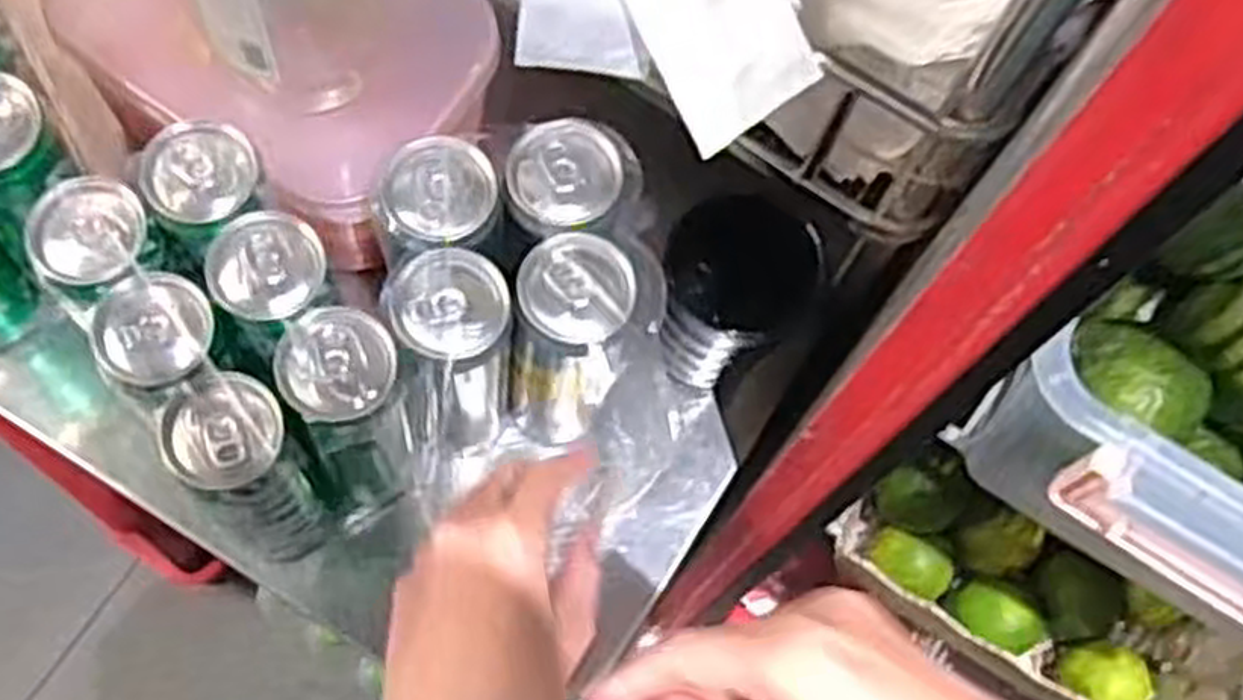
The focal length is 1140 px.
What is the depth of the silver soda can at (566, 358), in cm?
57.8
